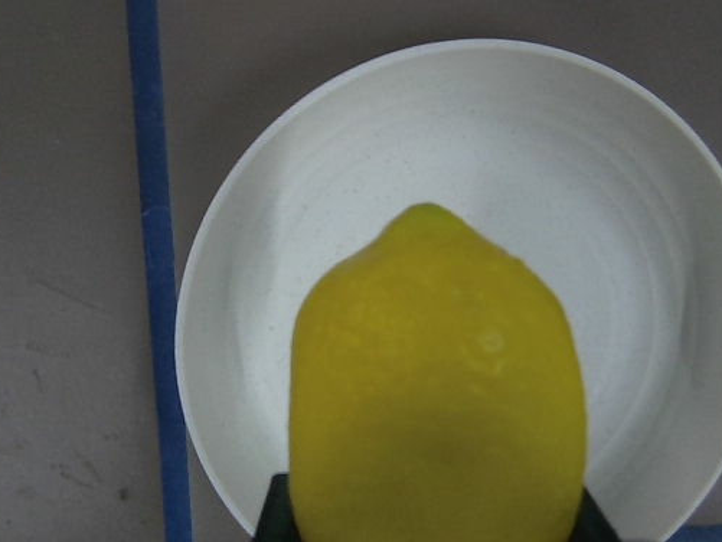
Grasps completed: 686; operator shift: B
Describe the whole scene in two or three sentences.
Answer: A yellow lemon fills the lower middle of the view, with dark gripper parts just visible on either side of it. Behind it is a round white dish on a grey-brown surface. A strip of blue tape runs down the left side, and a bit more blue shows in the bottom right corner.
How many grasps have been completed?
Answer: 686 grasps have been completed.
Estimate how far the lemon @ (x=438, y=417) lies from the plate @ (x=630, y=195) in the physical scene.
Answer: Approx. 0.157 meters
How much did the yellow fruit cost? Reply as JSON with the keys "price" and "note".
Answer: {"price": null, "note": "The price can't be told from the photo."}
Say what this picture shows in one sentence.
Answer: A yellow lemon is seen close up in front of a round white dish.
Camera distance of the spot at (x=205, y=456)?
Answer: Approx. 0.220 meters
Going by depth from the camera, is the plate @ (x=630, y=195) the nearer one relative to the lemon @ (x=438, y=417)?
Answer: No
